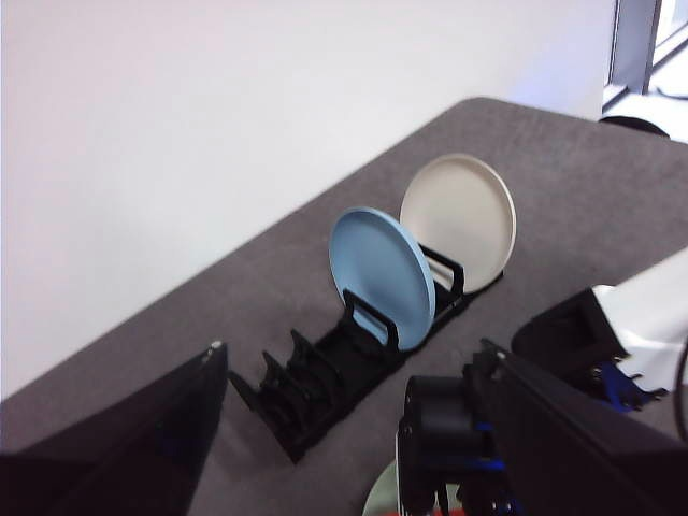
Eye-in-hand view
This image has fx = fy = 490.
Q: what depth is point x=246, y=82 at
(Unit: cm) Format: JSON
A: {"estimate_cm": 83.2}
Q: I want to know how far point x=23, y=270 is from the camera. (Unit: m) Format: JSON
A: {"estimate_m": 0.730}
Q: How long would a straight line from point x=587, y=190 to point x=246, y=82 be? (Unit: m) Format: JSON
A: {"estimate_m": 0.619}
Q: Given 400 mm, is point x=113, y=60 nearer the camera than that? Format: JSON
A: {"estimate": false}
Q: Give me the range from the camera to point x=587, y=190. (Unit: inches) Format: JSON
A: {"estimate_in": 33.9}
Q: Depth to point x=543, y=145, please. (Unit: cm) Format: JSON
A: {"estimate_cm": 99.5}
